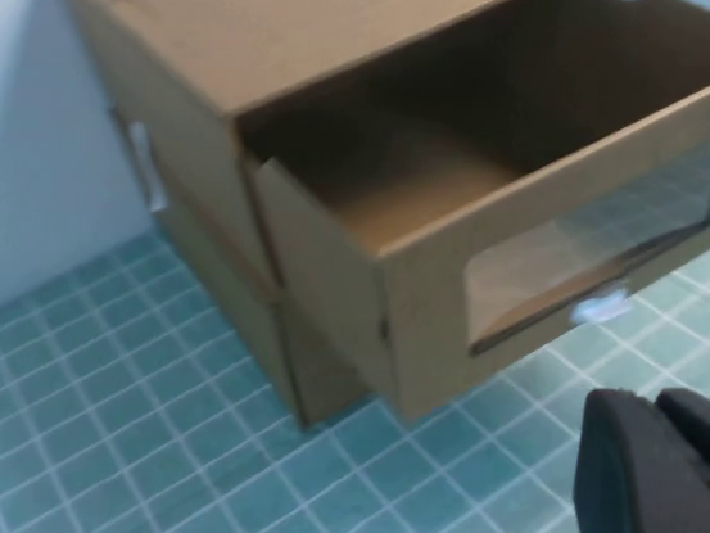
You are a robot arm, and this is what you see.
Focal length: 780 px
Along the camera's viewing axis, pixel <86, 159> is 0.670 metres out.
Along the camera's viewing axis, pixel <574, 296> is 0.420 metres out.
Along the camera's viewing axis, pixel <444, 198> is 0.526 metres out.
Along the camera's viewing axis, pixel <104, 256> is 0.726 metres out.
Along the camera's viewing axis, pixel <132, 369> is 0.613 metres out.
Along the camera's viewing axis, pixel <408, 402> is 0.385 metres out.
